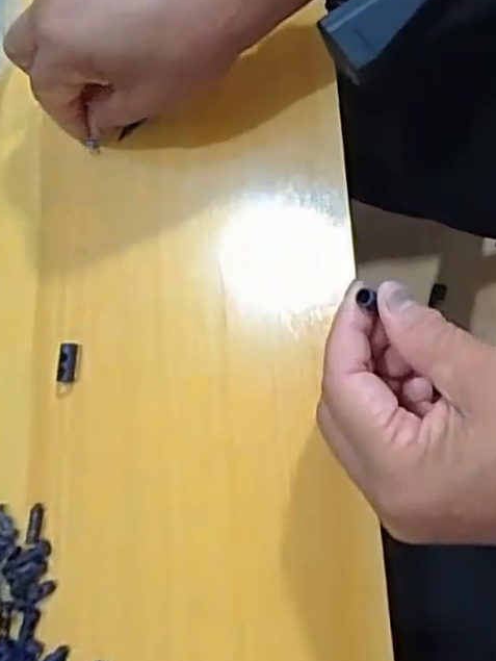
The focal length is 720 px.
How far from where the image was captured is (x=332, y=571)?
363 mm

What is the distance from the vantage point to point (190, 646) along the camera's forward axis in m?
0.37

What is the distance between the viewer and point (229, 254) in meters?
0.38

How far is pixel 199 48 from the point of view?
31.6 cm

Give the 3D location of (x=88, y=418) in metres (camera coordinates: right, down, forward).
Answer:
(-0.073, 0.037, 0.386)

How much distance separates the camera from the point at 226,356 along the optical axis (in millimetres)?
377

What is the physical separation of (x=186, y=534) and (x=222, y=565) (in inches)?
0.85

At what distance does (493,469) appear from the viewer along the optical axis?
0.25m

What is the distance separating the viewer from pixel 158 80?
33.5 cm

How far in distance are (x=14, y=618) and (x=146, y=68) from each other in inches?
9.93

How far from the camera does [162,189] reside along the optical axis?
38.5 centimetres

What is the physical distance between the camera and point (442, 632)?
0.42m

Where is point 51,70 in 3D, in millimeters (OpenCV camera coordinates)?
(-88, -118, 326)

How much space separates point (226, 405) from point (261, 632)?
3.86 inches

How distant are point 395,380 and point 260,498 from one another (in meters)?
0.10

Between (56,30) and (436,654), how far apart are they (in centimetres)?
36.1

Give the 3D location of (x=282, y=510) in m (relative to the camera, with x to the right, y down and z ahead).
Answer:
(0.019, 0.080, 0.371)

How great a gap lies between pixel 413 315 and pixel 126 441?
16.5 centimetres
